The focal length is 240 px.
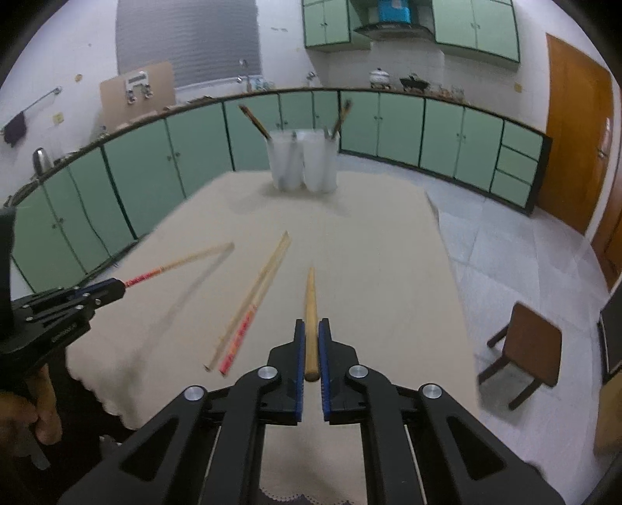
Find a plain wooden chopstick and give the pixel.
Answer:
[310,306]

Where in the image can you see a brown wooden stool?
[533, 346]

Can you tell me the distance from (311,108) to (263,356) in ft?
7.516

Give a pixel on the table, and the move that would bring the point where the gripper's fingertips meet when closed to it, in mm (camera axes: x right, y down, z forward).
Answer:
(388, 241), offset (122, -73, 232)

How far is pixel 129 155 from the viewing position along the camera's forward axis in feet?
3.309

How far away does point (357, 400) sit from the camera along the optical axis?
0.070 m

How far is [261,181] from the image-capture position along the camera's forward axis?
57.3cm

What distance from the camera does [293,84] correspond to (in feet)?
7.108

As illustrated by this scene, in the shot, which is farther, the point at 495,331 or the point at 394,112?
the point at 394,112

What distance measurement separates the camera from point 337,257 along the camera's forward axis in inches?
13.27

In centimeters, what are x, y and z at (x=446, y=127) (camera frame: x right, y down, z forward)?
(118.5, -119.7, 158.8)

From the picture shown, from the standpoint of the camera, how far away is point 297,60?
2022 millimetres

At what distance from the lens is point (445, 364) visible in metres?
0.202

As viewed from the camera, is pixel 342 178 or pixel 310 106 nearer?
pixel 342 178

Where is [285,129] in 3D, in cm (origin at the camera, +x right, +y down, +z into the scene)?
(-21.7, -114.8, 180.3)

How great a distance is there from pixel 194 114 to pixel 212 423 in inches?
67.31

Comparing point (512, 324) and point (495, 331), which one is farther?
point (495, 331)

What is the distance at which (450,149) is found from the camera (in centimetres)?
168.7

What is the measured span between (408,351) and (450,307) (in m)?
0.088

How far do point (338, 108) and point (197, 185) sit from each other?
1.707 m
